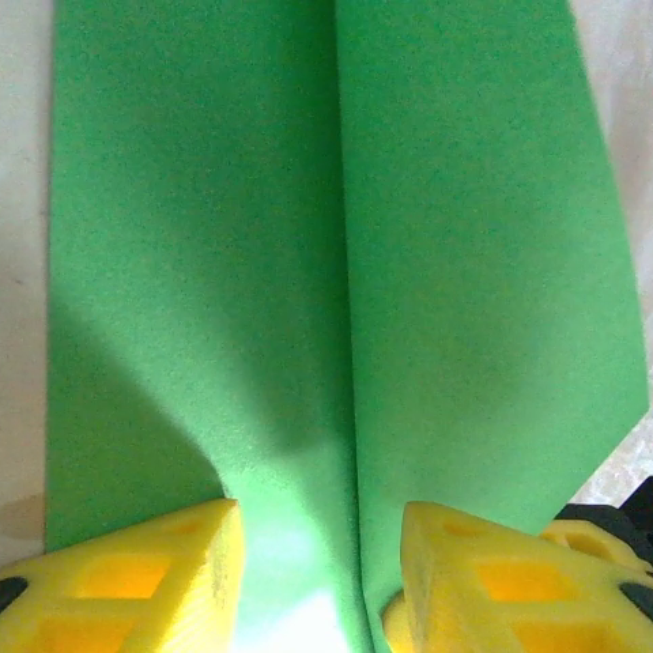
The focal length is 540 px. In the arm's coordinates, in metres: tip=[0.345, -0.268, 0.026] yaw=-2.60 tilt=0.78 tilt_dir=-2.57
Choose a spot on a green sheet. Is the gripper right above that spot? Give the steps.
Green sheet: pixel (206, 380)
Spot straight below the gripper: (281, 496)
Offset right in the picture ≈ -0.013 m
Offset up in the picture ≈ 0.030 m
Picture right, in the arm's axes = (cos(yaw), sin(yaw)) = (cos(-2.60), sin(-2.60)) = (-0.857, -0.516)
Picture up, in the arm's axes = (-sin(yaw), cos(yaw)) = (0.516, -0.857)
Move = offset right · picture right + offset up · picture up = -0.013 · (-0.857, -0.516) + 0.030 · (0.516, -0.857) = (0.027, -0.019) m
Target = tip + move = (0.345, -0.268) + (0.027, -0.019) = (0.372, -0.287) m
Length of the move = √(0.027² + (-0.019)²) = 0.033 m
Lined up (within 0.02 m)? 0.033 ≥ 0.02, so no
